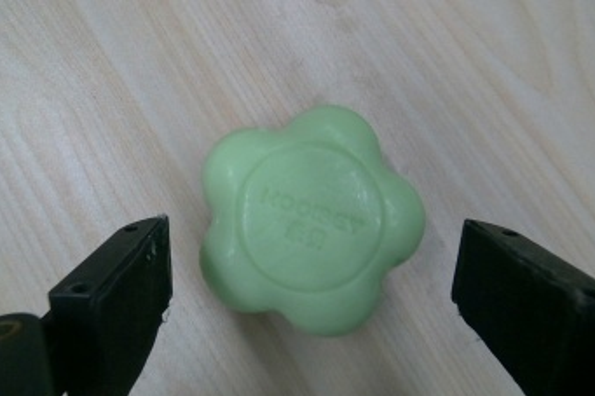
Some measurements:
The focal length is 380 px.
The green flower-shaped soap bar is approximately 6 centimetres in width.
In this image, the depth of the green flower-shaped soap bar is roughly 10 centimetres.
